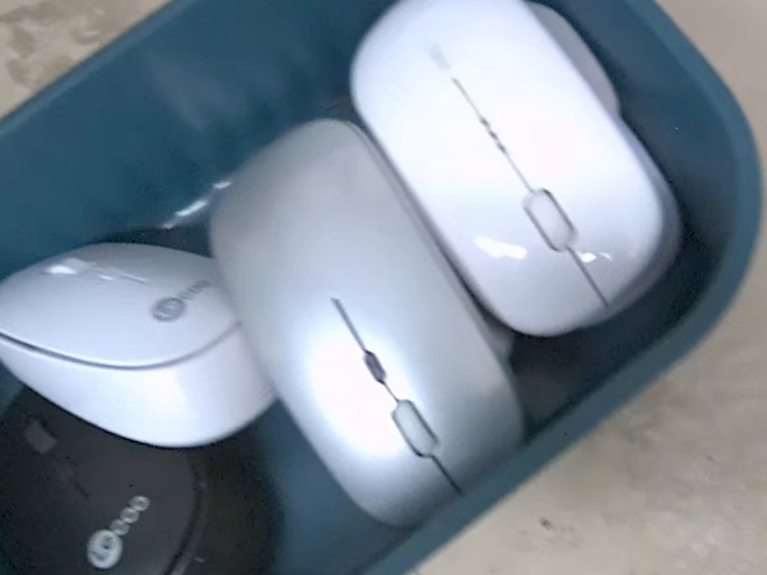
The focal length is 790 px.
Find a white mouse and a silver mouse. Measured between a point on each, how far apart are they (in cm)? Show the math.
White mouse: pixel (532, 178), depth: about 21.4 cm
Silver mouse: pixel (362, 318), depth: about 21.1 cm
Difference across the image: about 5.8 cm
Depth difference = 21.4 - 21.1 = 0.3 cm
Distance = sqrt(difference across the image^2 + depth difference^2) = sqrt(5.8^2 + 0.3^2) = 5.8 cm
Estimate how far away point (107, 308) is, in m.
0.225
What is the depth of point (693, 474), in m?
0.232
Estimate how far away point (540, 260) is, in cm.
21.5
